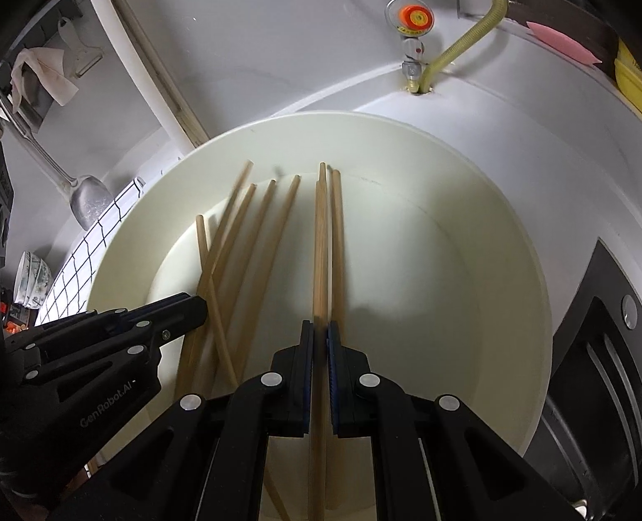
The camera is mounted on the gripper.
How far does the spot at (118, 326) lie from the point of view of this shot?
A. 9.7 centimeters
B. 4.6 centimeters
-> A. 9.7 centimeters
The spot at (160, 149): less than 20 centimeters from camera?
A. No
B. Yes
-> A. No
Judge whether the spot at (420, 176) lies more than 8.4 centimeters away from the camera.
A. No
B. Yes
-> B. Yes
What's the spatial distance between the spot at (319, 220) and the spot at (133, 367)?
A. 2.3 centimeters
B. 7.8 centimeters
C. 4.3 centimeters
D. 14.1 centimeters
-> D. 14.1 centimeters
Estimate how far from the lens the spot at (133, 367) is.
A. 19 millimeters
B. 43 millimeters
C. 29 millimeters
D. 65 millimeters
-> D. 65 millimeters
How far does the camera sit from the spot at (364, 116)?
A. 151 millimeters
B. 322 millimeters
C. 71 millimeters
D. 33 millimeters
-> A. 151 millimeters
